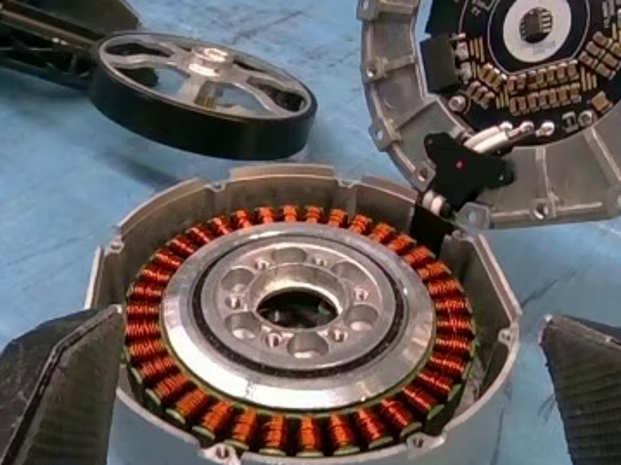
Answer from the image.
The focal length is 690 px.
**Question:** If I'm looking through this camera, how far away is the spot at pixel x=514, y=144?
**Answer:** 16.3cm or so.

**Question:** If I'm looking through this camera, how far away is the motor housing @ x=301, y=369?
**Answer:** 13.6cm or so.

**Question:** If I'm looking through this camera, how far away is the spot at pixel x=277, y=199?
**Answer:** 18.7cm or so.

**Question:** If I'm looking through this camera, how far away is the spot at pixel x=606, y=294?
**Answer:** 20.1cm or so.

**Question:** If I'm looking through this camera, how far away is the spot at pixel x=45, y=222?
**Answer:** 21.8cm or so.

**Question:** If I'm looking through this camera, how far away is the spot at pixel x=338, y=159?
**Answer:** 25.6cm or so.

